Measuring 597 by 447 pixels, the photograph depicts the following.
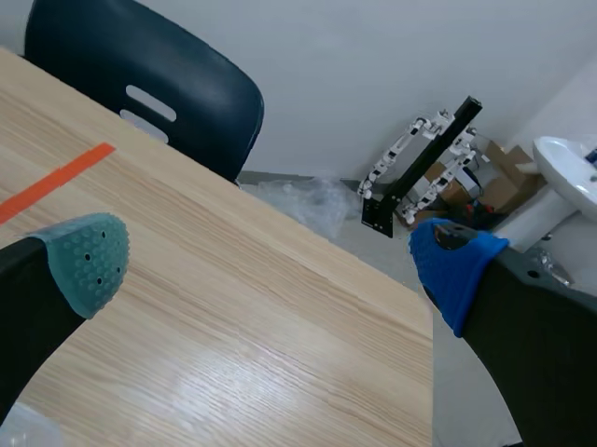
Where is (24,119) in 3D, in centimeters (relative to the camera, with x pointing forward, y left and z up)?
(45.8, 35.6, 13.0)

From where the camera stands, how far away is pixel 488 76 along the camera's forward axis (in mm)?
1646

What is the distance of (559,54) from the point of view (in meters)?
1.694

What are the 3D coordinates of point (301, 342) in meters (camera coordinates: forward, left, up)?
(0.440, 0.003, -0.146)

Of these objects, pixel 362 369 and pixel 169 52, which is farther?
pixel 169 52

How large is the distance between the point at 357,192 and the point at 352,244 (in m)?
0.382

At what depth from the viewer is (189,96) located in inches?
26.08

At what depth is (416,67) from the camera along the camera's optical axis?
4.820 feet

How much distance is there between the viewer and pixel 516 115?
196.9 cm

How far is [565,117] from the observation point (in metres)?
2.002

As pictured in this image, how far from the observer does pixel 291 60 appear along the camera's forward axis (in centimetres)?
127.7

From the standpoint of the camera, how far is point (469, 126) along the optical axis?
1632 mm

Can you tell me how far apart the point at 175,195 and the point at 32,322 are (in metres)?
0.436

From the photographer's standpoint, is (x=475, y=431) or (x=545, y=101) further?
(x=545, y=101)

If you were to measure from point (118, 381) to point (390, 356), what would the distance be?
328 mm

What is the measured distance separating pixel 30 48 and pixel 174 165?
1.275 ft

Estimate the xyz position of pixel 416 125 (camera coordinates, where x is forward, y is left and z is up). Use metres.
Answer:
(1.627, -0.501, 0.432)

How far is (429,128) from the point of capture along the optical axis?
1640 millimetres

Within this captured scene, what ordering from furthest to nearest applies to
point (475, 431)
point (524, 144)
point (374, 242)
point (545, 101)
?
point (524, 144) > point (545, 101) > point (374, 242) > point (475, 431)

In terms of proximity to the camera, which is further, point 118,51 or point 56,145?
point 118,51

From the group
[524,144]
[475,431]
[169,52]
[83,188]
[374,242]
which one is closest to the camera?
[83,188]

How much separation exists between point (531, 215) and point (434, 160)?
681 mm

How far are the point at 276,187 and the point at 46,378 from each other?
58.21 inches
